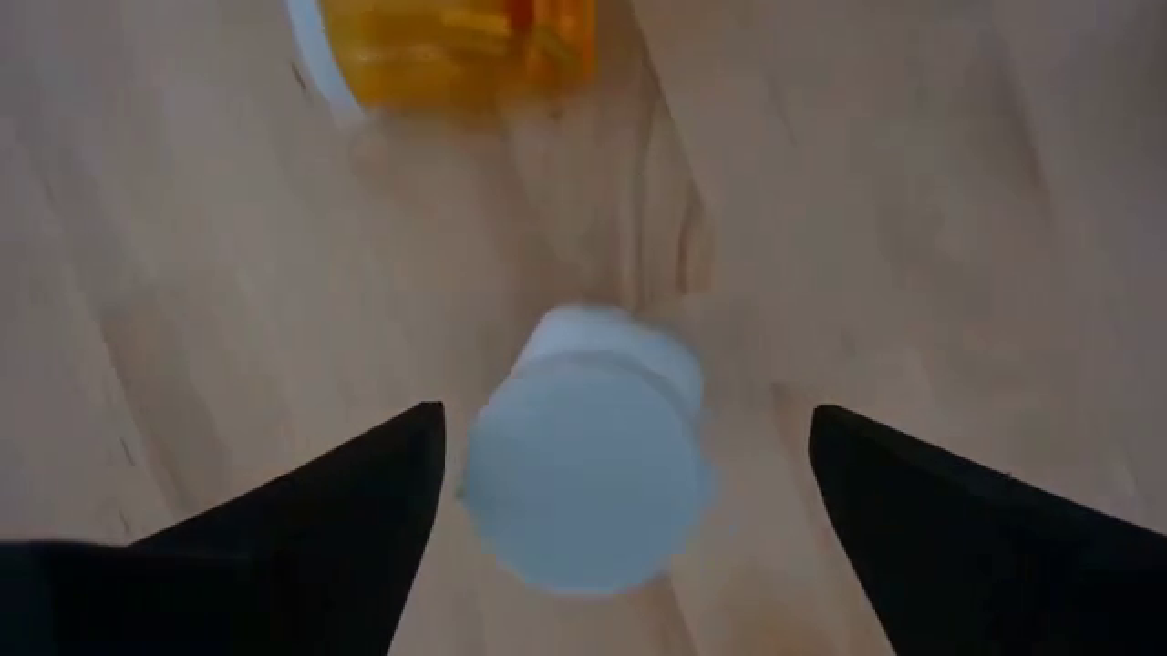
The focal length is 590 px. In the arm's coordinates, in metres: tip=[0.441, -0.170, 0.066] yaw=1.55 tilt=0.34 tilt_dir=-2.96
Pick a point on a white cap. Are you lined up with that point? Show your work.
White cap: at (588, 456)
Spot straight below the gripper: (642, 437)
Offset right in the picture ~ -0.009 m
Offset up in the picture ~ 0.001 m
Picture right, in the arm's axes = (cos(yaw), sin(yaw)) = (cos(1.55), sin(1.55)) = (0.021, 1.000)
Picture up, in the arm's axes = (-sin(yaw), cos(yaw)) = (-1.000, 0.021)
Move = offset right * picture right + offset up * picture up = -0.009 * (0.021, 1.000) + 0.001 * (-1.000, 0.021) = (-0.001, -0.009) m
Goal = tip + move = (0.441, -0.170) + (-0.001, -0.009) = (0.440, -0.179) m
Distance to move = sqrt((-0.001)**2 + (-0.009)**2) = 0.009 m
Lined up (within 0.02 m)? 0.009 < 0.02, so yes
